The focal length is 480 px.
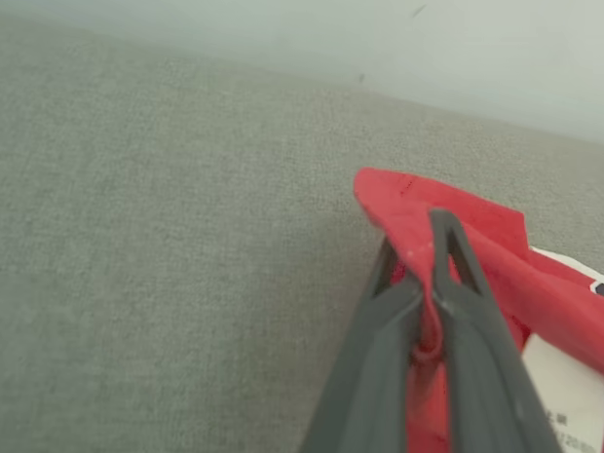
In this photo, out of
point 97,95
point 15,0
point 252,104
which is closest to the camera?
point 97,95

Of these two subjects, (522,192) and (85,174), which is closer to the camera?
(85,174)

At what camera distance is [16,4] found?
0.434 metres

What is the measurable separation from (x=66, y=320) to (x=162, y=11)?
0.348 m

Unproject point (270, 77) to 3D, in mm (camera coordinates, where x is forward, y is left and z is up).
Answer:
(313, 20, 96)

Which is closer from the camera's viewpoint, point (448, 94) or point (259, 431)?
point (259, 431)

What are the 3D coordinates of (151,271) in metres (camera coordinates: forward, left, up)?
(0.194, 0.055, -0.017)

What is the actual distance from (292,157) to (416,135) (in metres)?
0.103

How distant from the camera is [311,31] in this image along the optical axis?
458 mm

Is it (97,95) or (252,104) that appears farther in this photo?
(252,104)

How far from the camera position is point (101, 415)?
0.529 feet

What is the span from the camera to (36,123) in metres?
0.230

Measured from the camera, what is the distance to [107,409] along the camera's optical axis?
16.2cm

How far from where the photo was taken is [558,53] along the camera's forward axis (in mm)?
479

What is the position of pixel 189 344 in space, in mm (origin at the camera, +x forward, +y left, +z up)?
(180, 39, -41)

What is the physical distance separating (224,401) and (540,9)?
1.552ft

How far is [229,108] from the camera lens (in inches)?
10.82

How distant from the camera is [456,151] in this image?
1.042 ft

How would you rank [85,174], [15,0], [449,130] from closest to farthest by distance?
[85,174], [449,130], [15,0]

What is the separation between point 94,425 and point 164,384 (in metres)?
0.022

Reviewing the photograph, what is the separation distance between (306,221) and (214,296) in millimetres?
58

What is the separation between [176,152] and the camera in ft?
0.784

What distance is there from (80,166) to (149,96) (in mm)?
63
